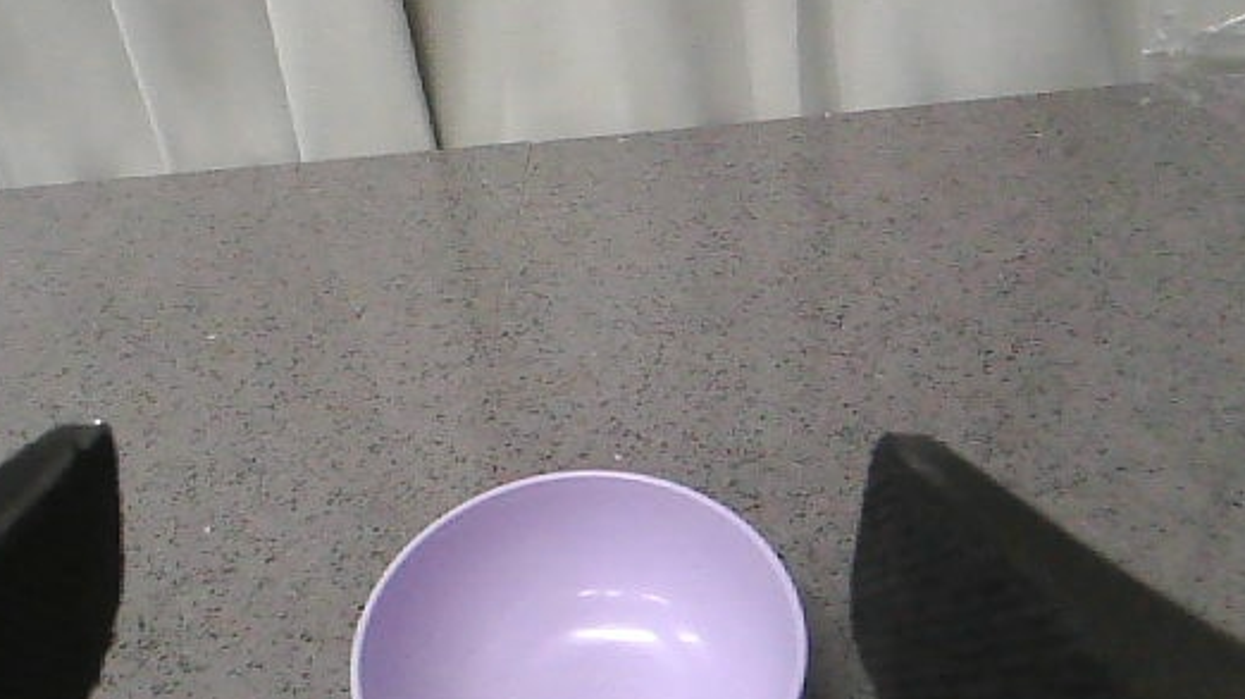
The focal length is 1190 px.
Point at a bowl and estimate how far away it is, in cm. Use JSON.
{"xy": [583, 650], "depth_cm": 39.3}
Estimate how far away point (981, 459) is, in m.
0.47
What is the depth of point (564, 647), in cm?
39.4
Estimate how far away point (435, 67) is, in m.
0.77
